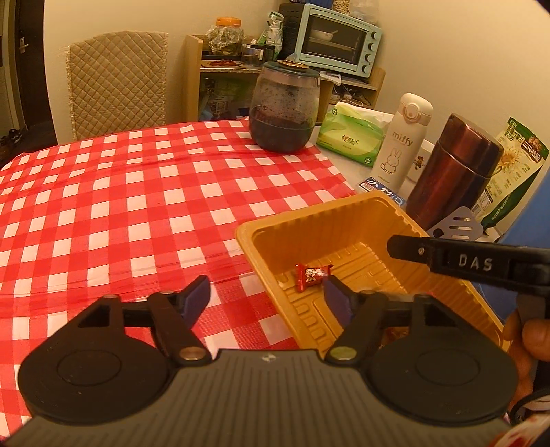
Question: Which of the spot at pixel (202, 128) and the spot at pixel (262, 326) is at the greater distance from the camera?
Answer: The spot at pixel (202, 128).

Question: How far away from the viewer does the spot at pixel (276, 209) sit?
Answer: 34.8 centimetres.

Question: Could you estimate how far the spot at pixel (423, 50) is from the camera?
Answer: 78.1 centimetres.

Question: Give the depth of the spot at pixel (174, 89) relative to the camera.
Answer: 106.2 centimetres.

